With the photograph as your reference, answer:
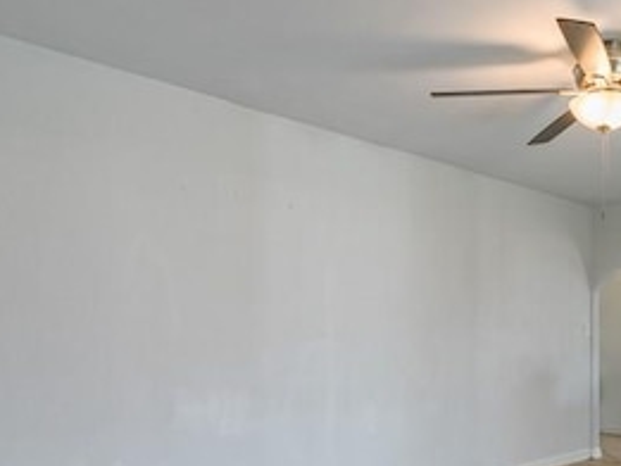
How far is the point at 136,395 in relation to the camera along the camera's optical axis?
3.52 metres

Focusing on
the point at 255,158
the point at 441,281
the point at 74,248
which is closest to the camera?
the point at 74,248

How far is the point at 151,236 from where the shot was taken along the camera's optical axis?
369cm

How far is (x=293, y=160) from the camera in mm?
4240

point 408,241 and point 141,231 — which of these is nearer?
point 141,231

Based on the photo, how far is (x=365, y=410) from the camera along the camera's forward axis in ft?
14.2

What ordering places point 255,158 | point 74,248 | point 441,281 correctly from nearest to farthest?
point 74,248 < point 255,158 < point 441,281

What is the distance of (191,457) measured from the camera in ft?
11.9

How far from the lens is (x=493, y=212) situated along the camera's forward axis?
17.3 ft

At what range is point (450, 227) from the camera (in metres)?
4.97

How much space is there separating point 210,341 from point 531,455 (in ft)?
10.4

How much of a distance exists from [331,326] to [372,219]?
0.80 meters

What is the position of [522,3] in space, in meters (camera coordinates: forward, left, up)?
(2.56, -0.83, 0.88)

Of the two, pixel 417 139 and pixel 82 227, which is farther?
pixel 417 139

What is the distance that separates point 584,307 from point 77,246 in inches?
176

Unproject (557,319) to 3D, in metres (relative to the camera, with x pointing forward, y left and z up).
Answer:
(5.67, -2.29, -0.79)

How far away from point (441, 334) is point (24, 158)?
2804 millimetres

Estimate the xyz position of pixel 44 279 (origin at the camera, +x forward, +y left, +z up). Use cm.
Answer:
(337, 116, -25)

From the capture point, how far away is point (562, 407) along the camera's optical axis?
18.3ft

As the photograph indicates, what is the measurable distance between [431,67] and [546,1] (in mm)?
805

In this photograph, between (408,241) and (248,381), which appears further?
(408,241)

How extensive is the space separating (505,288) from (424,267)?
3.15ft

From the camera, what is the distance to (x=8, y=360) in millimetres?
3236
